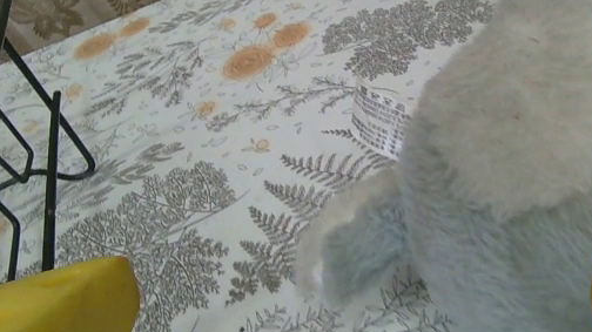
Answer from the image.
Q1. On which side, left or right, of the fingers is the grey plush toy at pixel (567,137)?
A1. Right

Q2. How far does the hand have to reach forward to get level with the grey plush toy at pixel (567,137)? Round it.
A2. 3 cm

